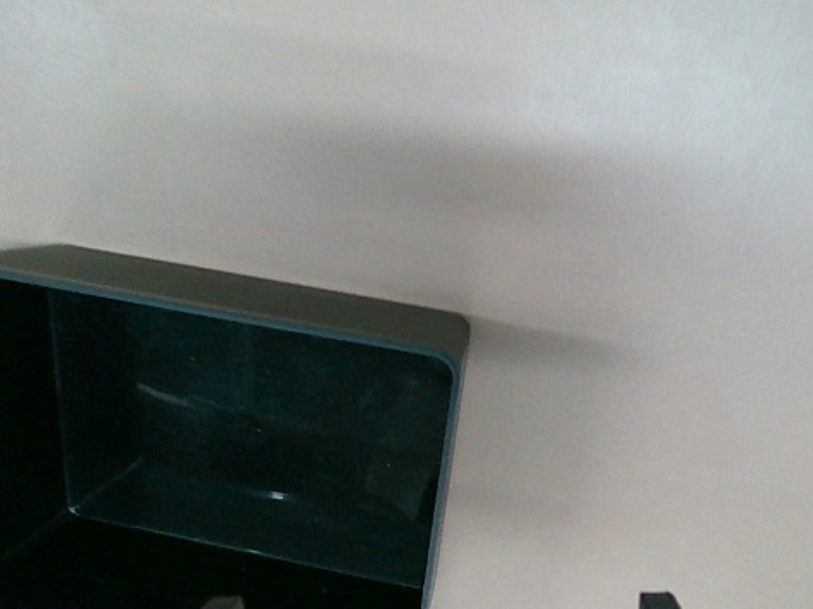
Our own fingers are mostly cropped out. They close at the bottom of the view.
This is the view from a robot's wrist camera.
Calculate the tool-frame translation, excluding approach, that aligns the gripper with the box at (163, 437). 0.230 meters to the left, then 0.036 meters down
